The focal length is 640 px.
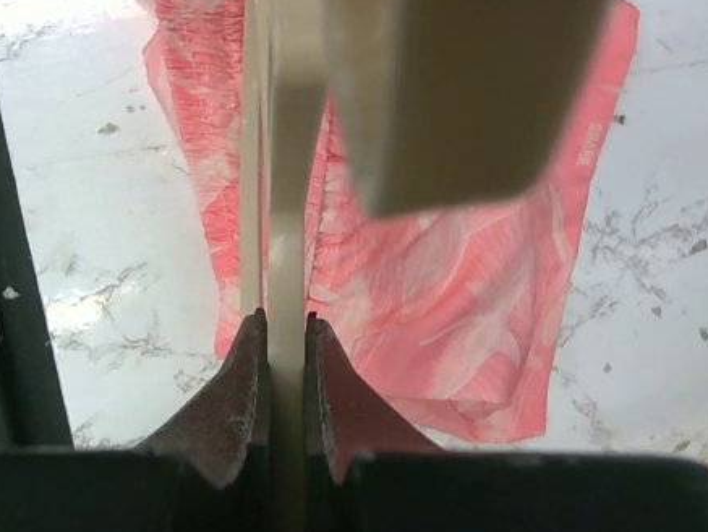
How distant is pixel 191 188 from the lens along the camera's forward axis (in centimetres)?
31.2

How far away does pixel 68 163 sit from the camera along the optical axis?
11.54 inches

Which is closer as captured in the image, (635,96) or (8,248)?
(8,248)

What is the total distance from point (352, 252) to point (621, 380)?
209 millimetres

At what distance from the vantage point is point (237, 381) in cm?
10.2

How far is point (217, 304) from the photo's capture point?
323mm

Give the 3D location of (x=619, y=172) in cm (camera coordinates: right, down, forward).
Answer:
(15.7, -5.6, 38.6)

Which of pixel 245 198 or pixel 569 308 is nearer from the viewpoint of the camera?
pixel 245 198

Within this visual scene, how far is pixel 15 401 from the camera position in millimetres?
301

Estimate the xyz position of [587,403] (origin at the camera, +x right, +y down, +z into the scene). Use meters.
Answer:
(0.141, 0.083, 0.400)

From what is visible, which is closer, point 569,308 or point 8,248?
point 8,248

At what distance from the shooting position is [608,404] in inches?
15.92

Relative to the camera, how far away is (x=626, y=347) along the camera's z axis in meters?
0.403

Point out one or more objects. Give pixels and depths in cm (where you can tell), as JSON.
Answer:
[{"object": "hanger", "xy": [284, 98]}, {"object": "shorts", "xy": [465, 260], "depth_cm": 32.1}]

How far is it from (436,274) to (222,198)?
10.9 cm

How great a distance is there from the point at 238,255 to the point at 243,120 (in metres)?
0.064

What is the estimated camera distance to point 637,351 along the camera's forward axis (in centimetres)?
40.6

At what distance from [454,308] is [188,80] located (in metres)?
0.165
